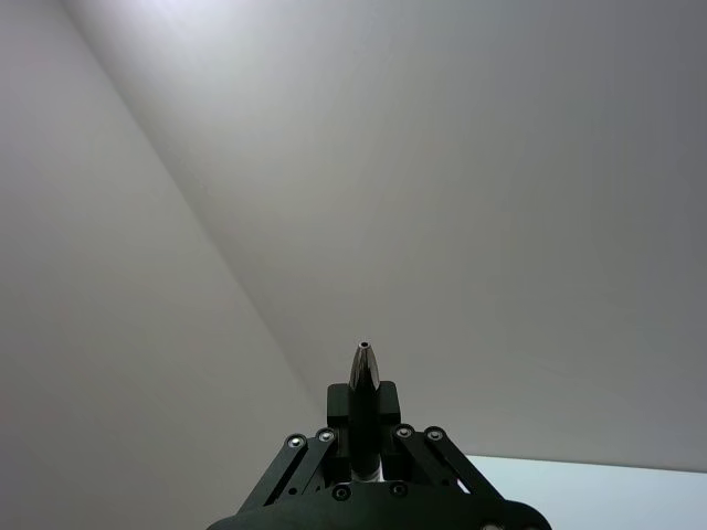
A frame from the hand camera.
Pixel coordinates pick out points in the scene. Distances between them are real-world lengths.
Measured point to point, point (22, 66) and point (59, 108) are 8 cm apart.
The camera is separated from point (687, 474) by 47 cm.
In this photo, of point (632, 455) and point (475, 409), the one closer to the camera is point (632, 455).
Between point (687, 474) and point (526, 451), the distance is 20 cm.
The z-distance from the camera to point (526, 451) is 63 cm.
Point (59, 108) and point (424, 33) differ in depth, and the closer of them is point (424, 33).
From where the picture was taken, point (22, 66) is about 73 cm away.
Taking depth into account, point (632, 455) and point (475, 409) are 21 cm apart.
